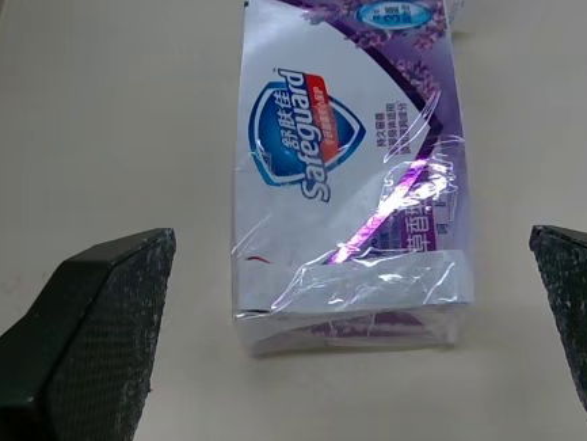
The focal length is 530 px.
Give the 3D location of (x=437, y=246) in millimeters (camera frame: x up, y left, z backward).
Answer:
(-6, -32, -117)

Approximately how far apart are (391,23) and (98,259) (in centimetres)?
10.7

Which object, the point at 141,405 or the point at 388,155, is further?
the point at 388,155

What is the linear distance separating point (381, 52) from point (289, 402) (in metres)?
0.093

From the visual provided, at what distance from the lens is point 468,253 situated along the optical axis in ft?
0.383

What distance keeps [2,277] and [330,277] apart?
0.098m

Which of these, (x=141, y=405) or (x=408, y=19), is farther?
(x=408, y=19)

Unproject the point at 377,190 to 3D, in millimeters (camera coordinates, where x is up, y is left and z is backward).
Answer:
(7, -20, -124)

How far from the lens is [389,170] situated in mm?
126

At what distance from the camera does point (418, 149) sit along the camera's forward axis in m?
0.128

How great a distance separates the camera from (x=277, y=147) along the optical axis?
130 millimetres

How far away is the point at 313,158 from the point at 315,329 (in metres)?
0.041

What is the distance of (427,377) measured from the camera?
126 millimetres

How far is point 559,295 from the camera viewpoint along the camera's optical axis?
0.307ft

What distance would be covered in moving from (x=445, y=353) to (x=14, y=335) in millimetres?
96

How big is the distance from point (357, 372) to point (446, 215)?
43 millimetres

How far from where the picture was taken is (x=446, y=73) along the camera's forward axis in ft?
0.449

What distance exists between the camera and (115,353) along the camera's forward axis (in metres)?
0.076

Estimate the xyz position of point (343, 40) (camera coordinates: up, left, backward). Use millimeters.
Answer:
(50, -14, -143)

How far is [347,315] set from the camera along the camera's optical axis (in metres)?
0.115

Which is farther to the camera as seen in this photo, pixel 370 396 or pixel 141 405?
pixel 370 396
